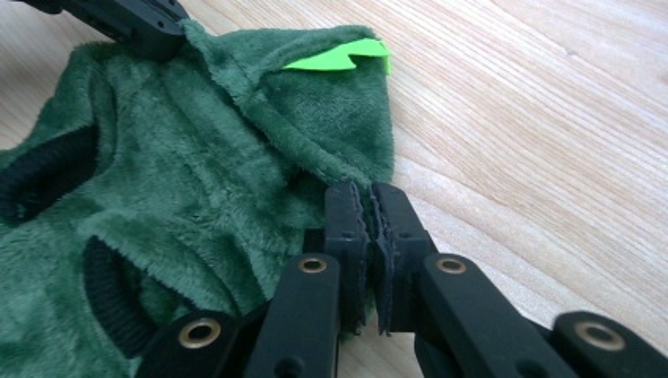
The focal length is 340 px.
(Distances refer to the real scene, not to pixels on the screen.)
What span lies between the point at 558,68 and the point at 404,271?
13.4cm

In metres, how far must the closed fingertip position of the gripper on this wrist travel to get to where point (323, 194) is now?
0.013

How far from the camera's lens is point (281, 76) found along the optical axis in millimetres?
118

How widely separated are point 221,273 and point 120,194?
0.066 m

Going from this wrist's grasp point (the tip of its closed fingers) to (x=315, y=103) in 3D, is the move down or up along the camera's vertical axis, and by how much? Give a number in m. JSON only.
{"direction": "up", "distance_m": 0.036}

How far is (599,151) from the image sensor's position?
5.20 inches

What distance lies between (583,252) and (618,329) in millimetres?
75

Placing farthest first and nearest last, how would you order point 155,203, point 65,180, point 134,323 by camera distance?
point 65,180
point 155,203
point 134,323

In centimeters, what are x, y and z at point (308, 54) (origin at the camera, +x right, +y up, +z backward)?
(-0.9, 4.5, -11.6)

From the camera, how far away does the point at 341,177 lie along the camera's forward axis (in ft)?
0.343

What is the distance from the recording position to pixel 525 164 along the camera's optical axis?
5.25 inches

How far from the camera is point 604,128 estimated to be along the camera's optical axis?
0.136m

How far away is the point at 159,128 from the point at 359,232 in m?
0.097

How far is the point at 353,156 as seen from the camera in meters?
0.117

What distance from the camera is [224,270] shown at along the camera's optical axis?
0.297 ft

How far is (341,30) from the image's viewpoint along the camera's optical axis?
0.125 meters

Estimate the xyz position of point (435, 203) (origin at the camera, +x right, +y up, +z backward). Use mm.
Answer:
(39, -6, -131)

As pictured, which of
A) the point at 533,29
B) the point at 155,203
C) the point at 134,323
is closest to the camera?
the point at 134,323

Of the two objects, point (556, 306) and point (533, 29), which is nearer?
point (556, 306)

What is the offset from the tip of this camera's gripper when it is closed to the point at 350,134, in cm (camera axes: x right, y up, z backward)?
(-0.3, 2.5, -0.7)

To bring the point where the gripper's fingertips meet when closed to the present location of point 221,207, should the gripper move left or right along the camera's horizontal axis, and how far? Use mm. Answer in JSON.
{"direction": "left", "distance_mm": 42}

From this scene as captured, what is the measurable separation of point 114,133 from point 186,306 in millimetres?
96

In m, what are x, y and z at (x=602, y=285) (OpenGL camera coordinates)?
(0.089, -0.032, -0.112)

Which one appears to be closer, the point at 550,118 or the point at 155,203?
the point at 155,203

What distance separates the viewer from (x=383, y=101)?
0.123 meters

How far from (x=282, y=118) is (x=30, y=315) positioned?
10.1 centimetres

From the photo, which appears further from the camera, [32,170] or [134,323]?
[32,170]
